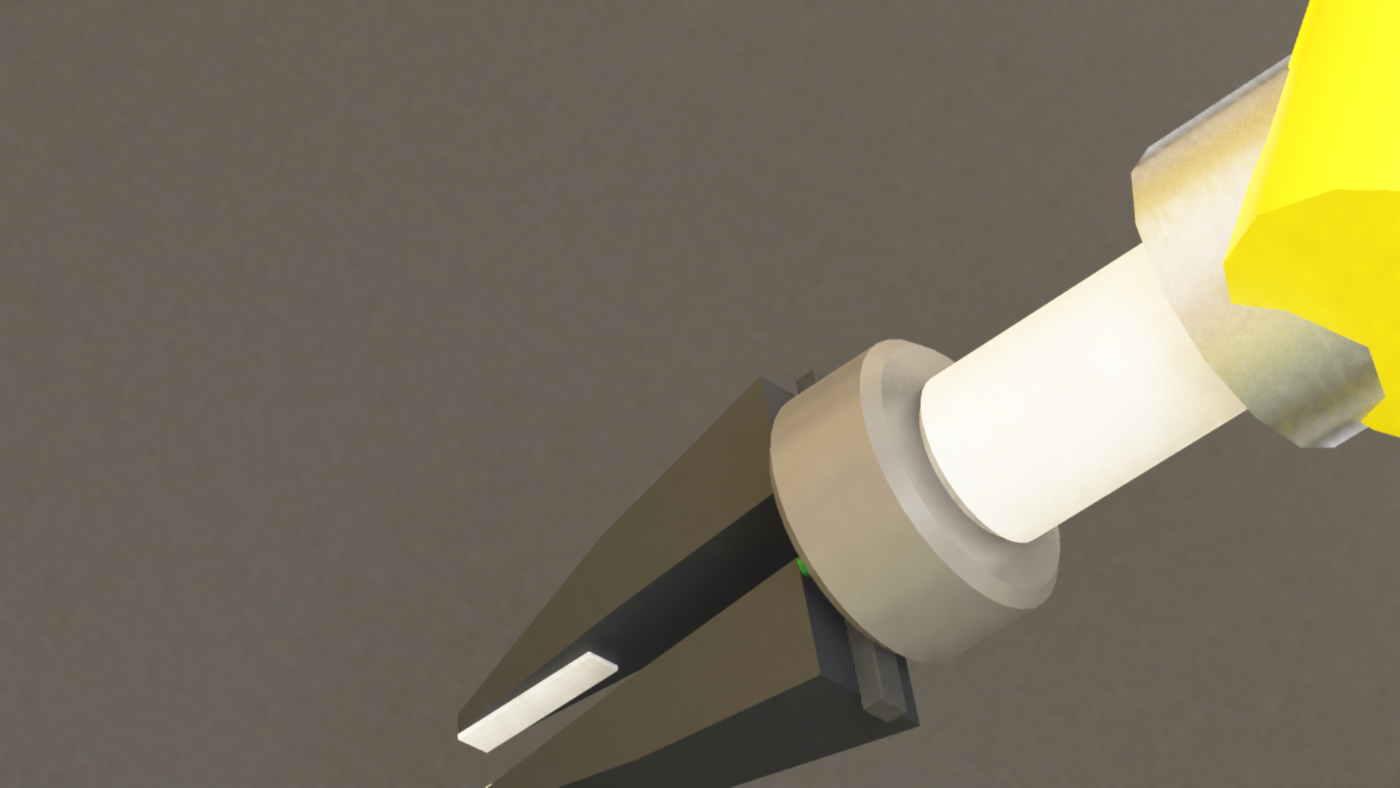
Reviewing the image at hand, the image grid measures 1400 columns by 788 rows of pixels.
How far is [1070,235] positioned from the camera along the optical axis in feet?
4.01

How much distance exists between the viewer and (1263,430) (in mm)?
1190

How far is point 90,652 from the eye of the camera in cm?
116.1

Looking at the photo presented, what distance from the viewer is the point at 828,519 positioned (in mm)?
910

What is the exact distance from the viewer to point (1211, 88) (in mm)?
1245

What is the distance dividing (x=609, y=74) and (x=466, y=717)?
0.30 meters

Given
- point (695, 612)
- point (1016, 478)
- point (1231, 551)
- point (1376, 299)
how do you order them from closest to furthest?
point (1376, 299)
point (1016, 478)
point (695, 612)
point (1231, 551)

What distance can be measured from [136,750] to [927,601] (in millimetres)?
311

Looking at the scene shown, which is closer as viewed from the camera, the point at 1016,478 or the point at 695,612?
the point at 1016,478

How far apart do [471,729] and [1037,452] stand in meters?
0.17

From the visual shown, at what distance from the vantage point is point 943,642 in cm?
92.3

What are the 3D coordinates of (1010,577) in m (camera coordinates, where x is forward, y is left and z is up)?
(0.917, -0.066, -0.039)

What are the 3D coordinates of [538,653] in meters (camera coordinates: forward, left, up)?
(0.986, 0.037, -0.059)

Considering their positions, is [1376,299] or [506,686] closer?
[1376,299]

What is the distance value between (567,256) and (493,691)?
24.9 centimetres

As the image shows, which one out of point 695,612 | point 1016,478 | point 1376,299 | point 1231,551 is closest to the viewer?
point 1376,299

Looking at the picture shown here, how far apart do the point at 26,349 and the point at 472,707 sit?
26.2 cm

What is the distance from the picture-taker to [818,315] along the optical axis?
3.968ft

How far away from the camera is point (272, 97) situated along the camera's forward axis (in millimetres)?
1247

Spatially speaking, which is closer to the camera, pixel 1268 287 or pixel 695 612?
pixel 1268 287

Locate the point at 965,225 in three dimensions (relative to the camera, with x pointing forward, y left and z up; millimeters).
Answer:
(1223, -75, 47)

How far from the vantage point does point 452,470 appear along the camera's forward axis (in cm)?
118.7

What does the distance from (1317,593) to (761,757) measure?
26.8 cm
